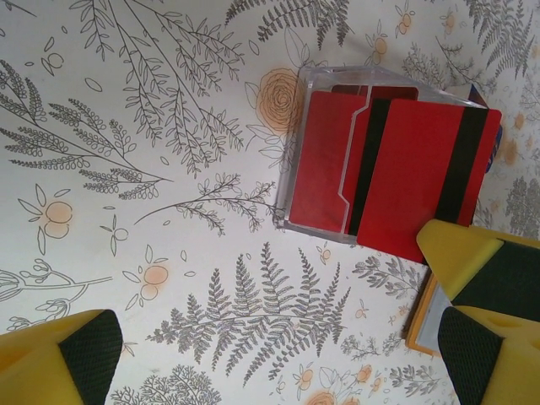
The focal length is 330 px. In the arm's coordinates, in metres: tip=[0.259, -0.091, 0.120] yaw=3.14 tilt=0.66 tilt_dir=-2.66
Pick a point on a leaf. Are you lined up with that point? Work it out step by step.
Leaf: pixel (27, 206)
Where the gripper would land if lowered vertically: (168, 240)
Gap right in the image ≈ -0.061 m
Gap up in the image ≈ 0.026 m
Image right, in the arm's axes = (cos(yaw), sin(yaw)) = (cos(3.14), sin(3.14)) = (-1.000, 0.002)
Image up, in the arm's axes = (-sin(yaw), cos(yaw)) = (-0.002, -1.000)
Move = gap right × image right + gap up × image up = -0.061 × (-1.000, 0.002) + 0.026 × (-0.002, -1.000) = (0.061, -0.026) m
New position = tip + move = (0.259, -0.091) + (0.061, -0.026) = (0.320, -0.117) m
Distance to move = √(0.061² + (-0.026)²) = 0.066 m
Lined up (within 0.02 m)? 0.066 ≥ 0.02, so no
